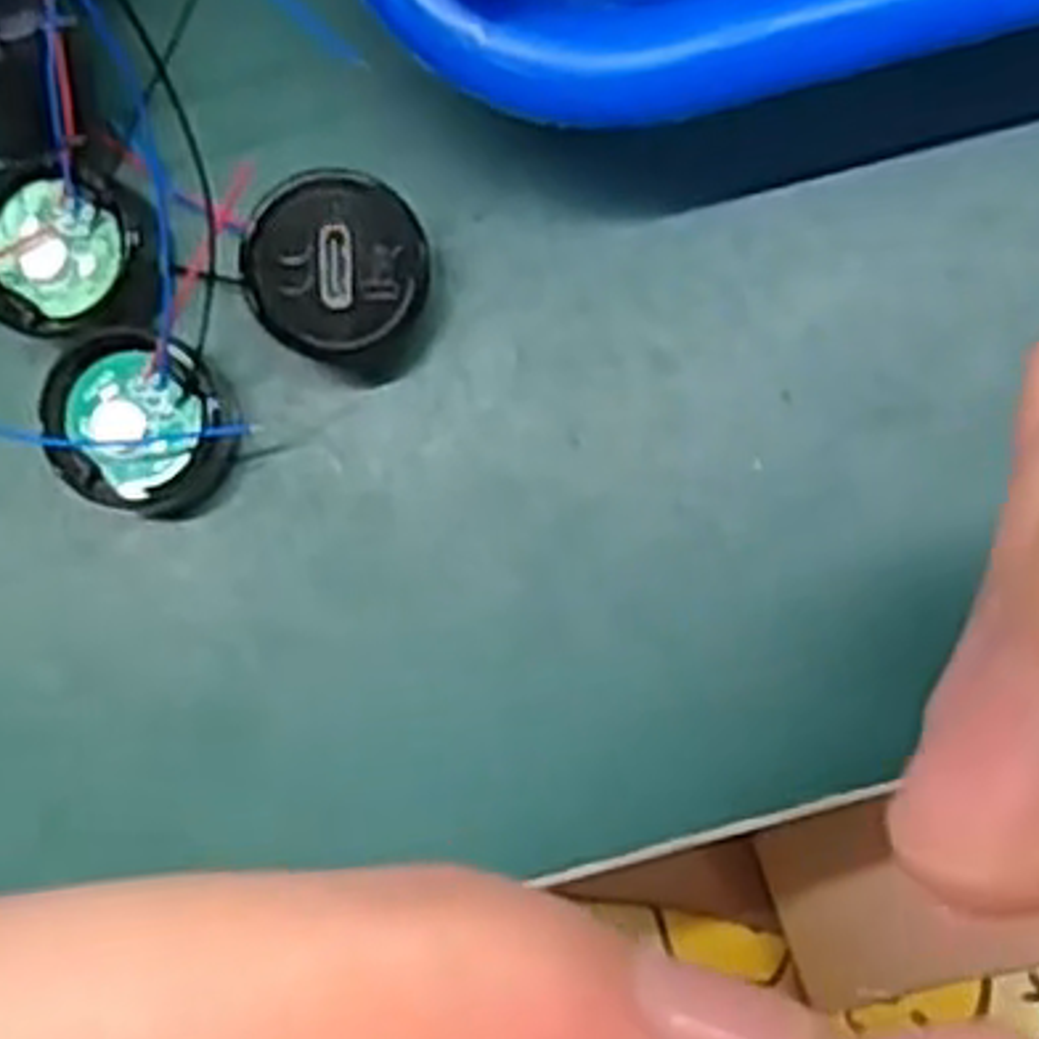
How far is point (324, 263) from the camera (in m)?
0.186
